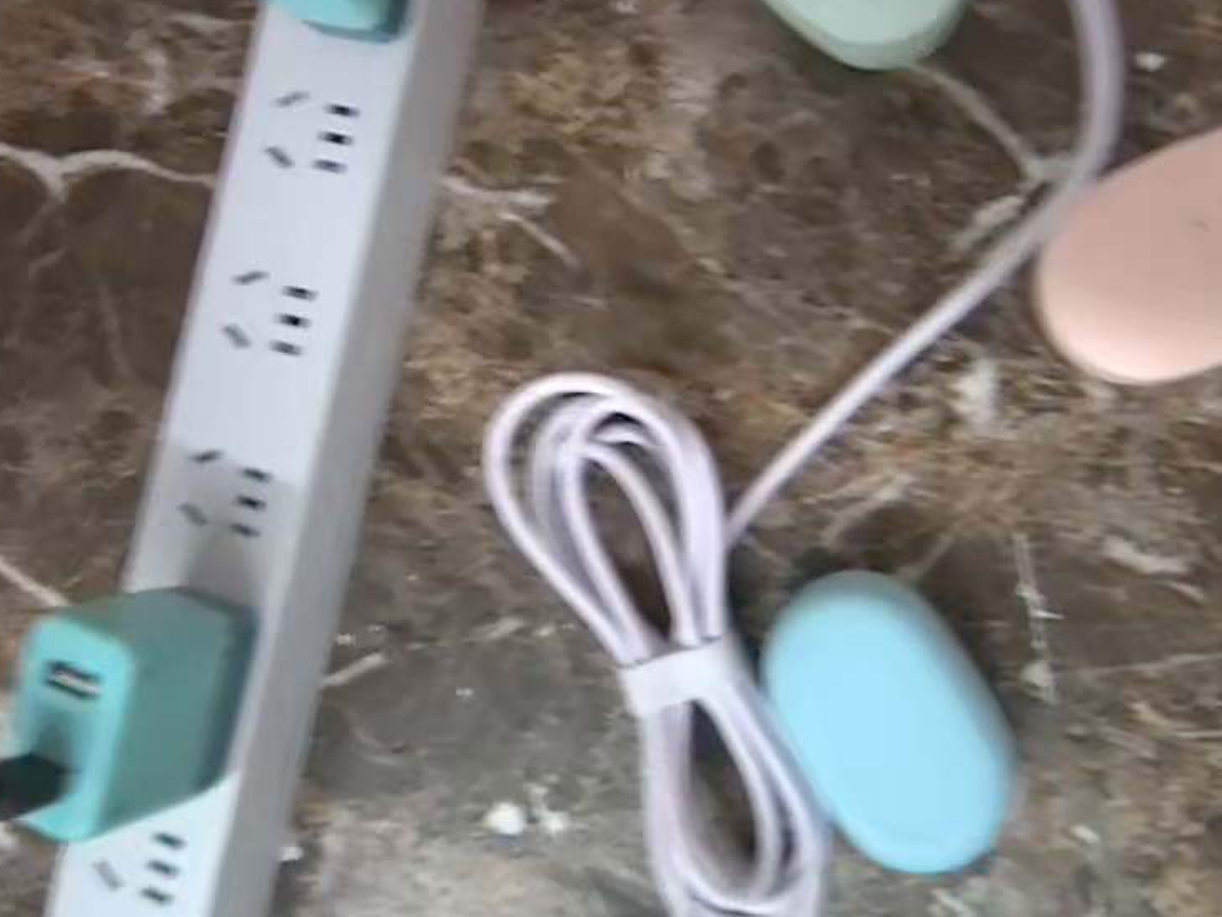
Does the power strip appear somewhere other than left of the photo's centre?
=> no
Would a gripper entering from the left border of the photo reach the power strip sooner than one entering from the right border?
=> yes
